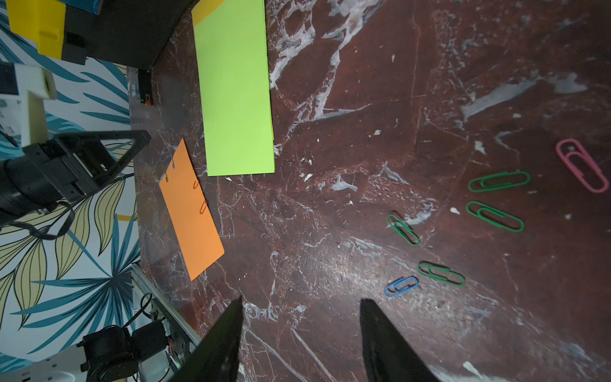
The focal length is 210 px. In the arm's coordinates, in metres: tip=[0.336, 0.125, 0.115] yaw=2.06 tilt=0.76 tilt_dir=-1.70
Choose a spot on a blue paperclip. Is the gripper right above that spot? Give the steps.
Blue paperclip: at (395, 289)
Going straight down, the gripper lands at: (379, 248)
Offset right in the picture ~ 0.015 m
Offset up in the picture ~ -0.029 m
Picture right, in the arm's axes = (cos(yaw), sin(yaw)) = (cos(2.06), sin(2.06)) = (-0.470, 0.883)
Picture up, in the arm's axes = (-sin(yaw), cos(yaw)) = (-0.883, -0.470)
Move = offset right * picture right + offset up * picture up = 0.015 * (-0.470, 0.883) + (-0.029) * (-0.883, -0.470) = (0.019, 0.027) m
Target = tip + move = (0.336, 0.125) + (0.019, 0.027) = (0.355, 0.152) m
Distance to move = sqrt(0.019**2 + 0.027**2) = 0.033 m
Lined up (within 0.02 m)? 0.033 >= 0.02, so no
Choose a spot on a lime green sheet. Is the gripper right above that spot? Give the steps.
Lime green sheet: at (230, 32)
Going straight down, the gripper lands at: (379, 248)
Offset right in the picture ~ -0.191 m
Offset up in the picture ~ 0.226 m
Picture right, in the arm's axes = (cos(yaw), sin(yaw)) = (cos(2.06), sin(2.06)) = (-0.470, 0.883)
Picture up, in the arm's axes = (-sin(yaw), cos(yaw)) = (-0.883, -0.470)
Move = offset right * picture right + offset up * picture up = -0.191 * (-0.470, 0.883) + 0.226 * (-0.883, -0.470) = (-0.110, -0.275) m
Target = tip + move = (0.336, 0.125) + (-0.110, -0.275) = (0.226, -0.150) m
Distance to move = sqrt((-0.110)**2 + (-0.275)**2) = 0.296 m
Lined up (within 0.02 m)? 0.296 >= 0.02, so no
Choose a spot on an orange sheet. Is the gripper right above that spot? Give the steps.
Orange sheet: at (200, 243)
Going straight down, the gripper lands at: (379, 248)
Offset right in the picture ~ -0.312 m
Offset up in the picture ~ -0.057 m, ignoring height (the point only appears above the landing spot because of the viewpoint)
Picture right, in the arm's axes = (cos(yaw), sin(yaw)) = (cos(2.06), sin(2.06)) = (-0.470, 0.883)
Picture up, in the arm's axes = (-sin(yaw), cos(yaw)) = (-0.883, -0.470)
Move = offset right * picture right + offset up * picture up = -0.312 * (-0.470, 0.883) + (-0.057) * (-0.883, -0.470) = (0.197, -0.249) m
Target = tip + move = (0.336, 0.125) + (0.197, -0.249) = (0.533, -0.124) m
Distance to move = sqrt(0.197**2 + (-0.249)**2) = 0.318 m
Lined up (within 0.02 m)? 0.318 >= 0.02, so no
